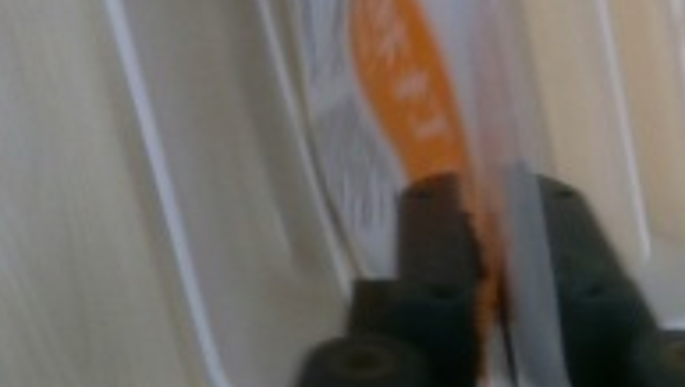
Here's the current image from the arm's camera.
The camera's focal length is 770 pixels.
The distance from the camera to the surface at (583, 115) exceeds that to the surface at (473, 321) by 16.7cm.
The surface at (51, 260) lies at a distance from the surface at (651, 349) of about 24.4cm.
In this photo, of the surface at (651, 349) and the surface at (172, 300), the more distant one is the surface at (172, 300).
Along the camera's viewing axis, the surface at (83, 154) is 26.9cm out.
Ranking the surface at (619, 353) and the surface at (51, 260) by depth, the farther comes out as the surface at (51, 260).
